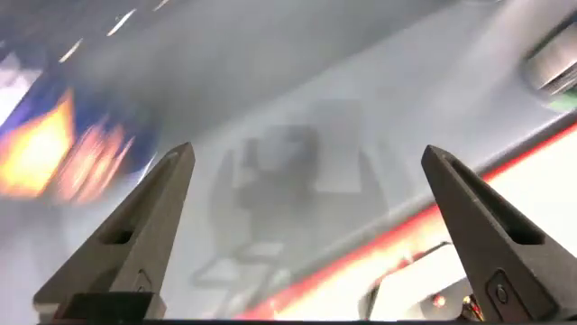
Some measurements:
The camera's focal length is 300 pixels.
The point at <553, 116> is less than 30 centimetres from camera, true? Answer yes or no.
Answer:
Yes
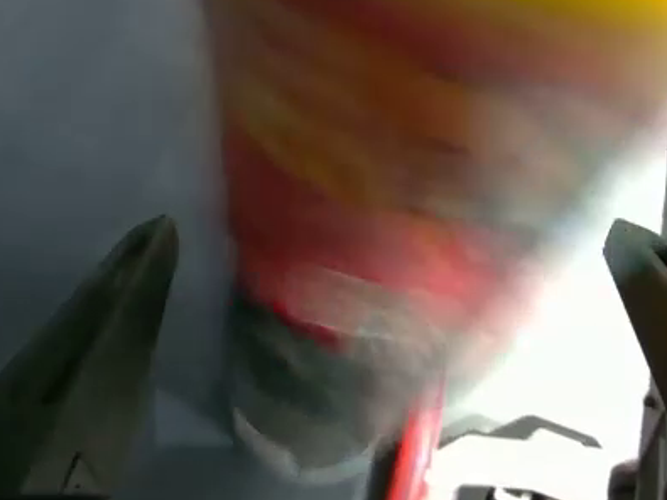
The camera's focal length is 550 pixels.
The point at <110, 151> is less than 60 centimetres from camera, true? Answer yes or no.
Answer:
Yes
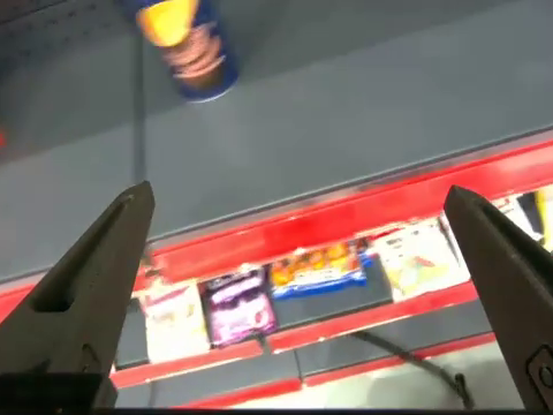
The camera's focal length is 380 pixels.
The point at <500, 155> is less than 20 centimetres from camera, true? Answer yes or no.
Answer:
No
